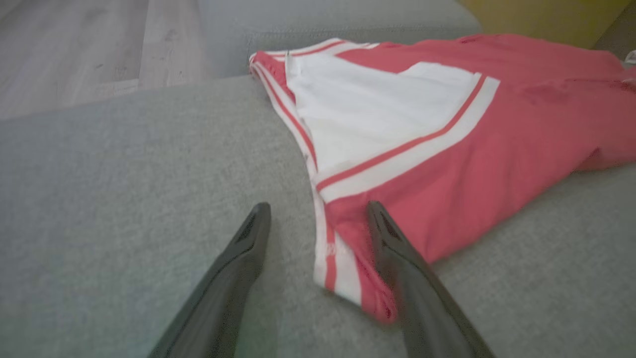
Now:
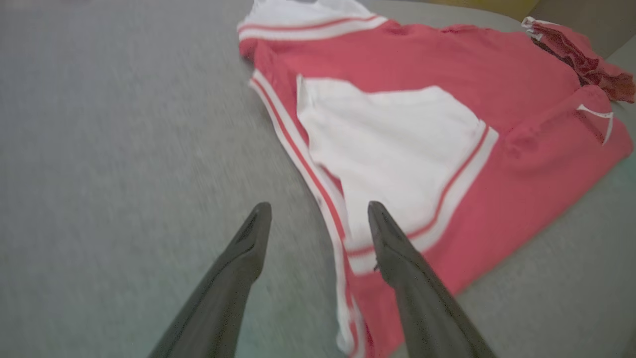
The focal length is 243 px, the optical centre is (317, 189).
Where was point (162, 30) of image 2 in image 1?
[180, 186]
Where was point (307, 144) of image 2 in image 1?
moved
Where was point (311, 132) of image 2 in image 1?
moved
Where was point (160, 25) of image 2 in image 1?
[177, 178]
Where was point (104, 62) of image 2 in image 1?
[84, 270]
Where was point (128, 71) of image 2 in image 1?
[118, 289]
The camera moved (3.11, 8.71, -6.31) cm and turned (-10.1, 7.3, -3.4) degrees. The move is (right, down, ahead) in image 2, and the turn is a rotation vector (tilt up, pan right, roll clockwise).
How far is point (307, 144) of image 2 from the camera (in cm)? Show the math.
Same point in image 1: it moved, so can't triangulate
Depth by eye ≈ 14.9 cm
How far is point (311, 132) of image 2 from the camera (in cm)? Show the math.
Same point in image 1: it moved, so can't triangulate
Depth by eye ≈ 15.1 cm
